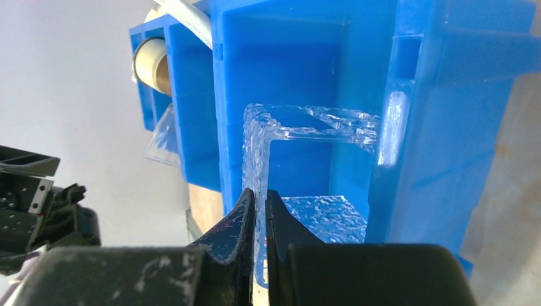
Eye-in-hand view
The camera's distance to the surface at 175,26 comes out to 12 inches.
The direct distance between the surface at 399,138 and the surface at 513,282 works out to 6 inches.
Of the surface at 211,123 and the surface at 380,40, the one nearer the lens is the surface at 380,40.
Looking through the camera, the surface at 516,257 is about 7 inches away.
